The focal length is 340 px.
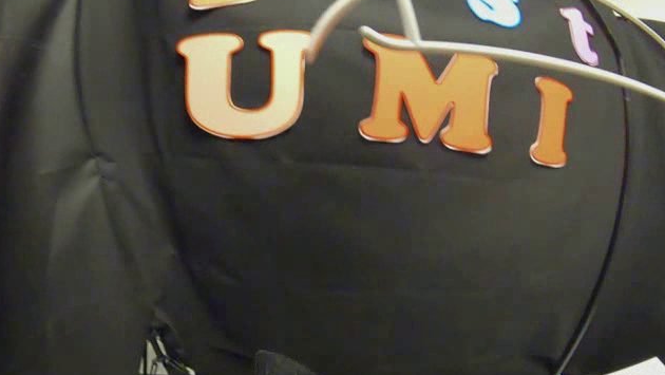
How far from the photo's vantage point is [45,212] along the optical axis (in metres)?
0.533

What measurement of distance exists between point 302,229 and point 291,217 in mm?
48

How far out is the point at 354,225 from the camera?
88.9 centimetres

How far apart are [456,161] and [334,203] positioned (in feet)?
1.174

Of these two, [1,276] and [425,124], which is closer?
[1,276]

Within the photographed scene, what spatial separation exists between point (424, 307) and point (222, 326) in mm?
648

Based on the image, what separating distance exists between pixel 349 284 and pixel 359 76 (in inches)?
25.19

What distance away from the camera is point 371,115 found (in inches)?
33.09

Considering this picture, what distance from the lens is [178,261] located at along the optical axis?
0.897 meters

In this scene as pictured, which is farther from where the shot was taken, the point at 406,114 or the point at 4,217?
the point at 406,114

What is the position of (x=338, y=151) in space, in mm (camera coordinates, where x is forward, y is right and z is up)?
(850, 16, 103)

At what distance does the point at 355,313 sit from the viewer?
0.944 meters

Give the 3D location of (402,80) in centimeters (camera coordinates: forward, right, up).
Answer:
(81.4, 18.4, 31.1)

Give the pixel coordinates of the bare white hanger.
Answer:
(510, 43)

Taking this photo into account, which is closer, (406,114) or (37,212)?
(37,212)

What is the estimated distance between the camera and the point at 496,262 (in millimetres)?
937

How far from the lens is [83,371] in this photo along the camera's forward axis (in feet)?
1.851

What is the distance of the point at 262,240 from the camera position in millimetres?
884
